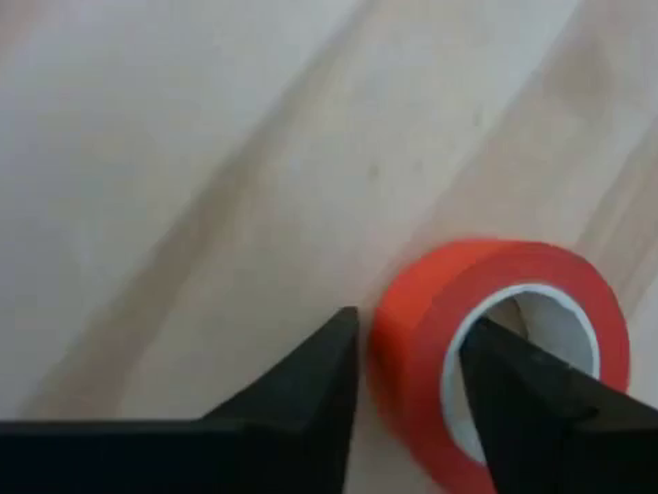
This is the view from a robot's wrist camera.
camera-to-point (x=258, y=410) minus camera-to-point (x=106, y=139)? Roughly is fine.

around -3 centimetres

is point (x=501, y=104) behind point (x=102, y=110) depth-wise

yes

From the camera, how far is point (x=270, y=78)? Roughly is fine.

around 10 centimetres

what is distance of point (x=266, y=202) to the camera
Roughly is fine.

around 10 centimetres

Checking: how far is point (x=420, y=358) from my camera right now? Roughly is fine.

around 9 centimetres

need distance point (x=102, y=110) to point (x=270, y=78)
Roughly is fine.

around 3 centimetres

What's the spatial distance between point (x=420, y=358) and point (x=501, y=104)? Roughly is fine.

around 7 centimetres

